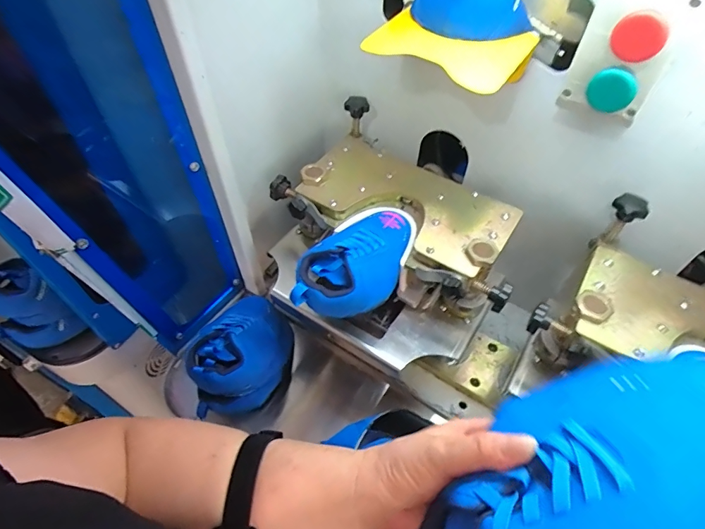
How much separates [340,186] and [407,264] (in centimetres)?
15.4

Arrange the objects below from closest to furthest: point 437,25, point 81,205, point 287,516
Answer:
1. point 287,516
2. point 437,25
3. point 81,205

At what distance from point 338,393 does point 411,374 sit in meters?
0.167

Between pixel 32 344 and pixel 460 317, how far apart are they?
0.675 meters

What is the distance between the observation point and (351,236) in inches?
20.18

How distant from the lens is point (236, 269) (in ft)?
2.233

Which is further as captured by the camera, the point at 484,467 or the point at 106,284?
the point at 106,284

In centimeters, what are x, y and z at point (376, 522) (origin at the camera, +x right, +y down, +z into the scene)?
(1.7, 17.6, 28.5)

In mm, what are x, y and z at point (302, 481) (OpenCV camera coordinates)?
(-36, 155, 297)

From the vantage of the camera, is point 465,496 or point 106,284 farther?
point 106,284

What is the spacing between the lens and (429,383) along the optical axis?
2.184 ft

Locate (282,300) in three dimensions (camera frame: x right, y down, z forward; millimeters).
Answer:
(-98, 51, 580)

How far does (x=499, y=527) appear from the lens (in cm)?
22.2

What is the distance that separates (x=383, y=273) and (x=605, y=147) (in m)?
0.301

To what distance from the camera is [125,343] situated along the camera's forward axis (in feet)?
2.352

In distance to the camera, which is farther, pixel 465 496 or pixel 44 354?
pixel 44 354

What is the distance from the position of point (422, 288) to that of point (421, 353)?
0.282 feet

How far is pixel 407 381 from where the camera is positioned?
67.0cm

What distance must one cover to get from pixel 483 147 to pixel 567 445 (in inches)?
17.09

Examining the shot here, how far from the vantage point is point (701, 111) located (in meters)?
0.406

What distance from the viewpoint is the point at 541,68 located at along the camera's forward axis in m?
0.468

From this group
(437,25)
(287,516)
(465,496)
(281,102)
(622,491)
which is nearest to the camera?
(622,491)

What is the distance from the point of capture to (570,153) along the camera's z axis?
0.524m
